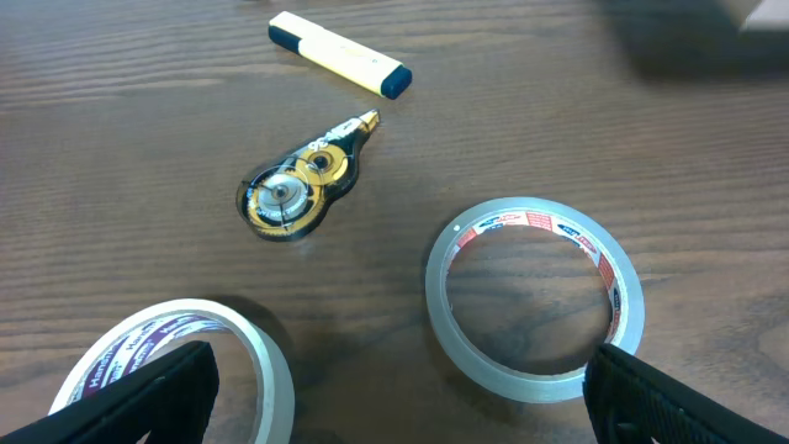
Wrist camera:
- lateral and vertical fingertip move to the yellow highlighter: 2.3 cm left; 5.1 cm up
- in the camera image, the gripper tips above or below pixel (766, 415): above
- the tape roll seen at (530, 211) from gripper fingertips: 13.1 cm
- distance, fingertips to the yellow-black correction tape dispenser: 14.2 cm
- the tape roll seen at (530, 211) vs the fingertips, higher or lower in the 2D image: higher
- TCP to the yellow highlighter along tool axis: 20.7 cm
